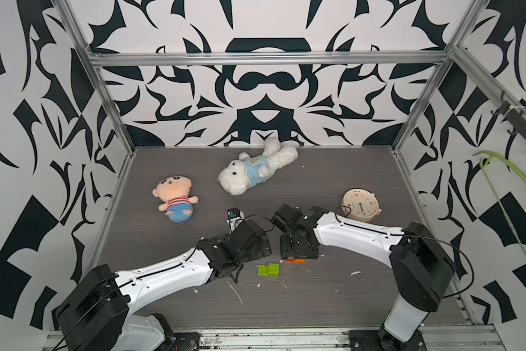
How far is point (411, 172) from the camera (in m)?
1.199
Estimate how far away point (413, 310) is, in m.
0.543
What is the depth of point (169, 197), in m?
0.989
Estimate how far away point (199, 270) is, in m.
0.551
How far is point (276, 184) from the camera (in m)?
1.099
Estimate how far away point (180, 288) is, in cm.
52.7
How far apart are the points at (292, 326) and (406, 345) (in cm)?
28.4
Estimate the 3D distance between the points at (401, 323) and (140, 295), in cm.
53.6
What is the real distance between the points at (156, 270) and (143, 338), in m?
0.195
